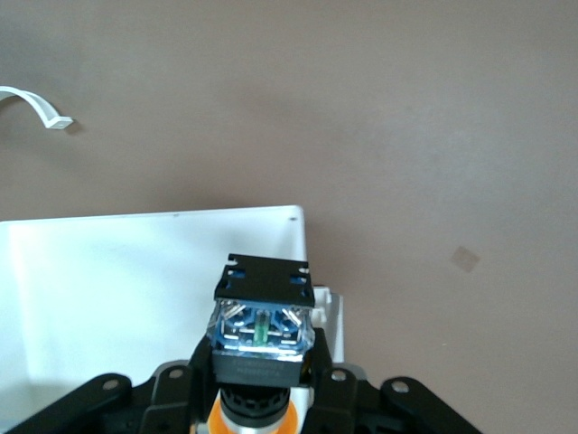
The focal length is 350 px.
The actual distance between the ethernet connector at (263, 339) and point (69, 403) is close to 2.4 in.
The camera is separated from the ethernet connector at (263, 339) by 4.9 in.
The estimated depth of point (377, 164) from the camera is 17.4 in.
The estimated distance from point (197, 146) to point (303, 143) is 5.8 in.
